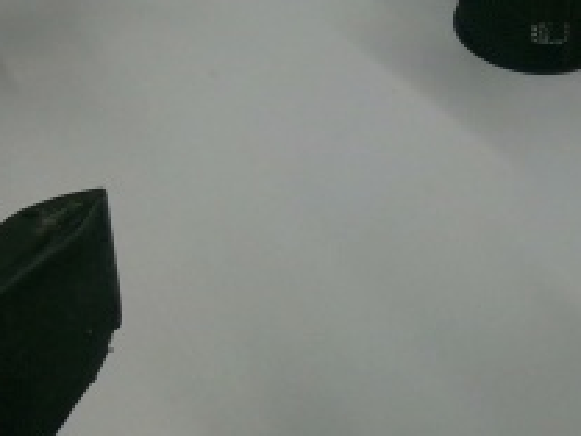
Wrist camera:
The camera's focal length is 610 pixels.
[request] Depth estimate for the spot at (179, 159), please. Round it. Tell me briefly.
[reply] 27 centimeters, roughly.
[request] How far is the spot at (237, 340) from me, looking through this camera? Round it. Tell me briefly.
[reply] Somewhere near 22 centimeters.
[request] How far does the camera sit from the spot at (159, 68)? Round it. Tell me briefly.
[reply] Approximately 31 centimeters.
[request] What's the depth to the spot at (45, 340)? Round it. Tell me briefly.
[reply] 7 centimeters from the camera.
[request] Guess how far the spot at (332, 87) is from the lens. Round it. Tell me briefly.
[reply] Somewhere near 29 centimeters.
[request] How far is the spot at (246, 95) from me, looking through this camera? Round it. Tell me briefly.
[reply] Close to 29 centimeters.
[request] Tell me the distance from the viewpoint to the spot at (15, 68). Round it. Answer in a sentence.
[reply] Its depth is about 33 centimeters.
